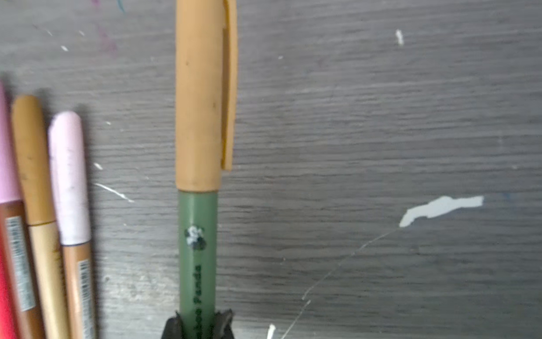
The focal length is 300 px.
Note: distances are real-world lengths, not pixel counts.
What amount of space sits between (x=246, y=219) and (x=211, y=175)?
6.1cm

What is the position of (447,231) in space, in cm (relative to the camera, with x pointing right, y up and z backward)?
(7.2, -2.4, -14.9)

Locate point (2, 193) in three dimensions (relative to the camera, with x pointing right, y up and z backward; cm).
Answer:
(-12.6, -1.1, -11.5)

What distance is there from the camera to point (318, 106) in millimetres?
142

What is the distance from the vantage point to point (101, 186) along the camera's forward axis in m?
0.13

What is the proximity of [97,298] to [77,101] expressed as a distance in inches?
3.65

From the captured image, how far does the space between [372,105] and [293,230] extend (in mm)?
63

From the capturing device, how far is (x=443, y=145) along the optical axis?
5.84 inches

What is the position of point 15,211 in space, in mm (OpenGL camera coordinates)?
(-122, -19, -118)

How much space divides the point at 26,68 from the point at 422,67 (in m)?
0.19

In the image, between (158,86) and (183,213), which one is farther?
(158,86)

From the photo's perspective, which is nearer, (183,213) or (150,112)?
(183,213)

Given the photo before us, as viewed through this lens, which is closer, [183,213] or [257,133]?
[183,213]

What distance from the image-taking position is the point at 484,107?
0.491 feet

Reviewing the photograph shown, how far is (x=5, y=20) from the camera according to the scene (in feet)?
0.41

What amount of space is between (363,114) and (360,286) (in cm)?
7.1

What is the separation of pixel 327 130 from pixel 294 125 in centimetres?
1.5

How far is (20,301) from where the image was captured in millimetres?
118

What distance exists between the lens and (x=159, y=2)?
0.435ft

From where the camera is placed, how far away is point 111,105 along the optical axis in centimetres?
13.1

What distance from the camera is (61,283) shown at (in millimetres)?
122
